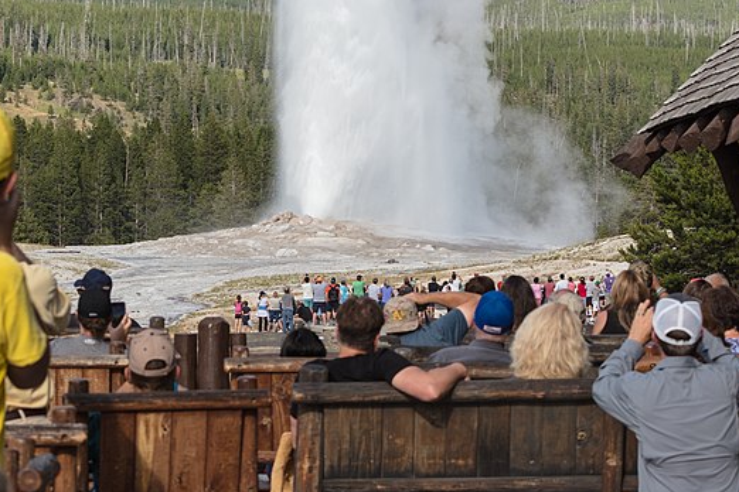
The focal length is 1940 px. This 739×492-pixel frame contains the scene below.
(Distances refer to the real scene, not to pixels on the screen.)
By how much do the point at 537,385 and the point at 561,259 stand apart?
4446 cm

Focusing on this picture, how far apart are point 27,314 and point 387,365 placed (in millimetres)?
3735

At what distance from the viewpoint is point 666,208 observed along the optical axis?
148 ft

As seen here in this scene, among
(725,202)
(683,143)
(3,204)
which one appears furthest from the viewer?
(725,202)

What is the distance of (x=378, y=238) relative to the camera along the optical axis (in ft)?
200

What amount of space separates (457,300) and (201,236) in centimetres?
5028

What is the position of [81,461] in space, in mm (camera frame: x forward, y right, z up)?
(6263, -933, -702)

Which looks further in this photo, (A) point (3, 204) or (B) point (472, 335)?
(B) point (472, 335)

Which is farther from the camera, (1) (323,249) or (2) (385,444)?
(1) (323,249)

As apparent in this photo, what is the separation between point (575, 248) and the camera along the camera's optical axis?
5756 centimetres

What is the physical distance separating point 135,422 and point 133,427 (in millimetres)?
22

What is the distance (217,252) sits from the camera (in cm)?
5777

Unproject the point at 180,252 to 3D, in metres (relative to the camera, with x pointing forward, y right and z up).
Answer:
(58.16, -5.67, -0.20)

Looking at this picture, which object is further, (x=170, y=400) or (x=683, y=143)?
(x=683, y=143)

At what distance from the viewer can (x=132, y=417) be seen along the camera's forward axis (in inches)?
275

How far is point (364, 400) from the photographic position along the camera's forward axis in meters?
7.71

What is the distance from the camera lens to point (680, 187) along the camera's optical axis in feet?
144

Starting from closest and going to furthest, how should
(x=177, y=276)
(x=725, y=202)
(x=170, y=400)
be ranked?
(x=170, y=400) → (x=725, y=202) → (x=177, y=276)

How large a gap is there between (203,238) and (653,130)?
4783 centimetres

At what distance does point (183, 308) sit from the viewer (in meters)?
42.9

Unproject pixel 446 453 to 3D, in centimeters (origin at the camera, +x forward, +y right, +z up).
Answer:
(782, 30, -82)

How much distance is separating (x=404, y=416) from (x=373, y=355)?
1.51 ft

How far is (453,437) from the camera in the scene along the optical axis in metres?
7.81
